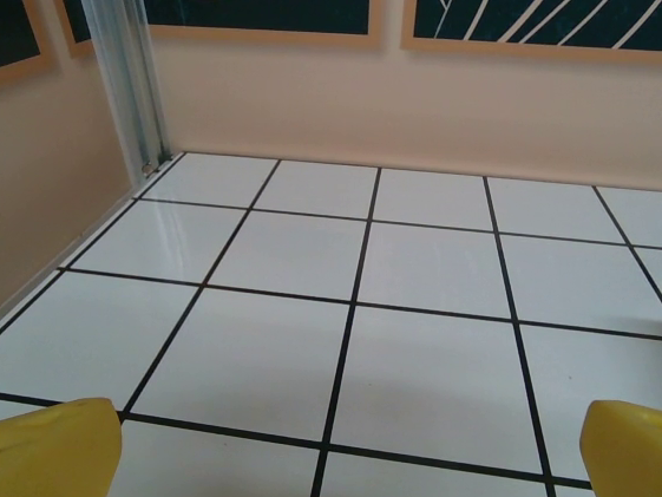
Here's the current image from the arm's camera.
From the camera's point of view, is pixel x=166, y=248 or pixel x=17, y=439 farther away? Reply in plain English. -> Of pixel x=17, y=439 and pixel x=166, y=248, the one with the larger depth is pixel x=166, y=248.
Tell me how far into the scene pixel x=517, y=187 sits, measured from the camera. Reply in plain English. -> In this image, the depth of pixel x=517, y=187 is roughly 42.3 centimeters.
How far from the camera would you say pixel x=423, y=131 is? Reply in plain English. -> Pixel x=423, y=131 has a depth from the camera of 46.8 centimeters.
Camera-to-pixel x=144, y=275 range? Reply in plain English. -> Pixel x=144, y=275 has a depth from the camera of 31.7 centimeters.
